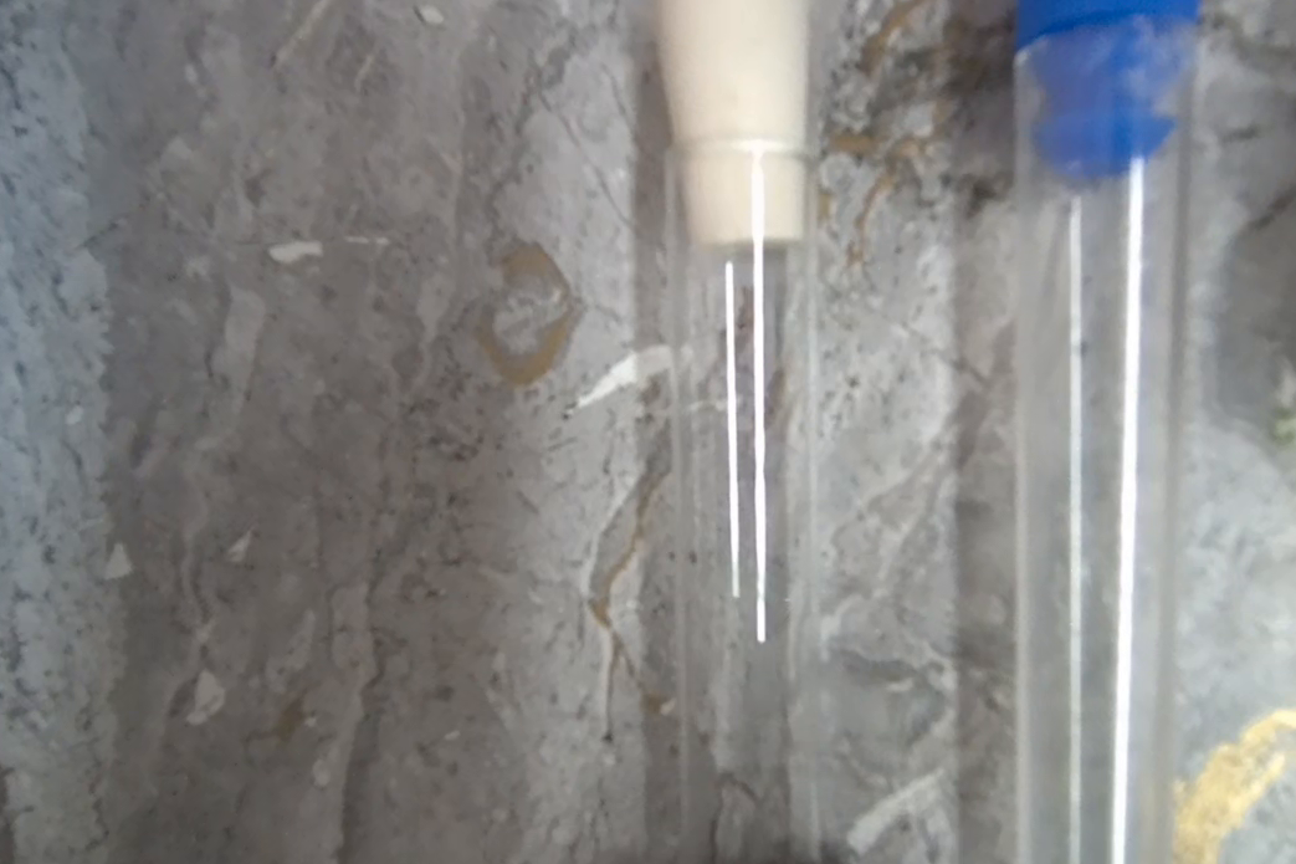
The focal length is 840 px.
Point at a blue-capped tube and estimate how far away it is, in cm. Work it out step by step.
Location: (1092, 517)
Edge pixels: (1017, 518), (1172, 525)
Span in the image = sqrt((1172 - 1017)^2 + (525 - 518)^2) = 155 px
Physical span ≈ 1.6 cm
Depth = focal length * physical span / span in the image = 840 * 1.6 / 155 = 8.7 cm
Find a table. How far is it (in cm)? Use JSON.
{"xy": [229, 325], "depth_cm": 9.9}
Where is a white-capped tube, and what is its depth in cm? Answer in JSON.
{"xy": [744, 451], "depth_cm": 9.2}
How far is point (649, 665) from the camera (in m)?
0.097
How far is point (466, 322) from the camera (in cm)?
9.5
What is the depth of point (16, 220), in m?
0.102
